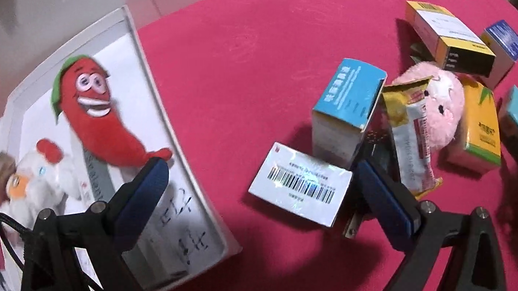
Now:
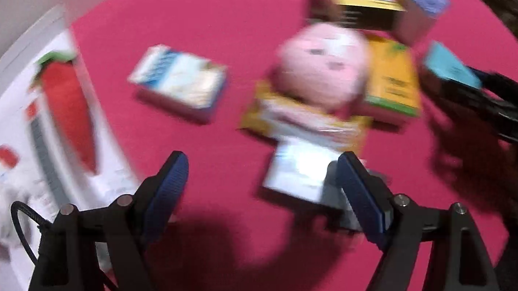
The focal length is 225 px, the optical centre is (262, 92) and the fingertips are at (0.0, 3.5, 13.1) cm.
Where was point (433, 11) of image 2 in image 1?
[514, 54]
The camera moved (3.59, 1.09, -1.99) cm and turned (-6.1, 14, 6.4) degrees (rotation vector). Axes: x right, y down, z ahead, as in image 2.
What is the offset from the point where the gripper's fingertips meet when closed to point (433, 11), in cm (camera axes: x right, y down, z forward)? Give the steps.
Match in image 1: (514, 54)
Lens distortion: too large to triangulate
Depth by eye ≈ 18.7 cm
Right of the camera ≈ 19.3 cm
Down from the camera ≈ -9.2 cm
Offset = (right, down, depth) - fingertips = (19.3, -9.2, 18.7) - (0.0, 3.5, 13.1) = (19.3, -12.7, 5.6) cm
Between the fingers? no
